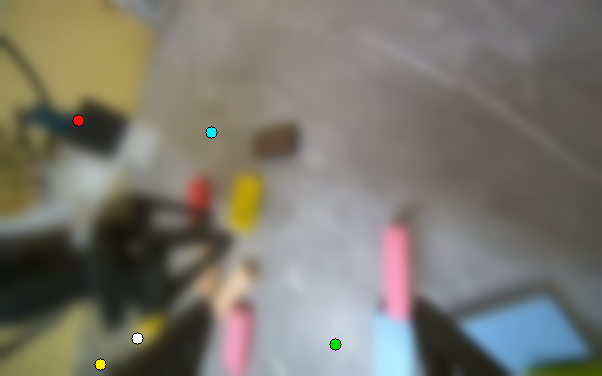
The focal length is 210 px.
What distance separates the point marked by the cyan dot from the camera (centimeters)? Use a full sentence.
The scene depth at the point marked by the cyan dot is 33.5 cm.

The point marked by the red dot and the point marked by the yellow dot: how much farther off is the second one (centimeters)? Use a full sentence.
Depth-wise, the point marked by the yellow dot exceeds the point marked by the red dot by 29.6 cm.

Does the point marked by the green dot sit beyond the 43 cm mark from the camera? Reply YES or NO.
NO

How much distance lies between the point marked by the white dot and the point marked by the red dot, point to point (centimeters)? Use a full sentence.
The distance of the point marked by the white dot from the point marked by the red dot is about 41.3 cm.

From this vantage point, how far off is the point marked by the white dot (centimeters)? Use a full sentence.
The depth of the point marked by the white dot is 37.9 cm.

